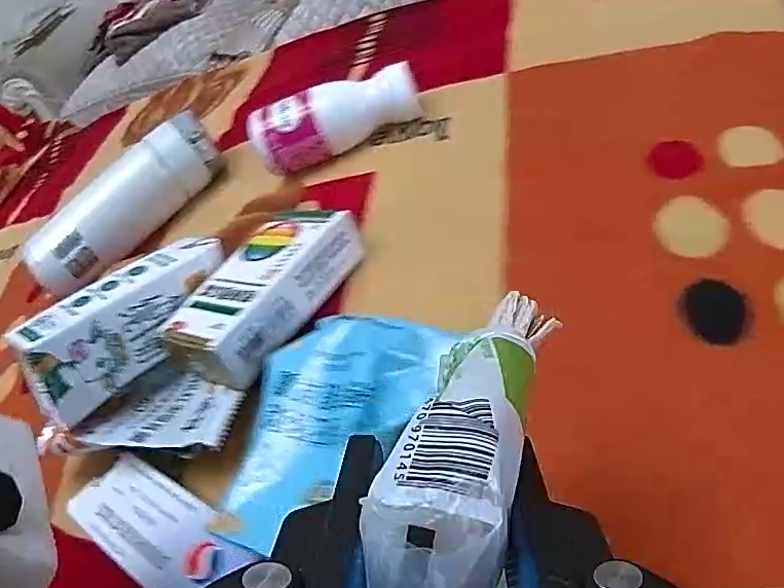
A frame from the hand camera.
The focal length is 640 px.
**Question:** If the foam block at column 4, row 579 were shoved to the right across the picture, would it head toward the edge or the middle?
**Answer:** the middle

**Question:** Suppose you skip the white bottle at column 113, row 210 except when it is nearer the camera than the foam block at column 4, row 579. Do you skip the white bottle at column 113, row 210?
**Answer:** yes

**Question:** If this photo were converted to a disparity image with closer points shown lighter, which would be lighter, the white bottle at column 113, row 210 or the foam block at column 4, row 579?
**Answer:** the foam block

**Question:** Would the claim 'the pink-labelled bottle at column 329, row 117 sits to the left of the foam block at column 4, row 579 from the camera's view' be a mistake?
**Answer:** yes

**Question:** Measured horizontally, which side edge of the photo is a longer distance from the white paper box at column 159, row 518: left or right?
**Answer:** right

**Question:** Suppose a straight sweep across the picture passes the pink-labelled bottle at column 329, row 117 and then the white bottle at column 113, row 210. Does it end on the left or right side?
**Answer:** left

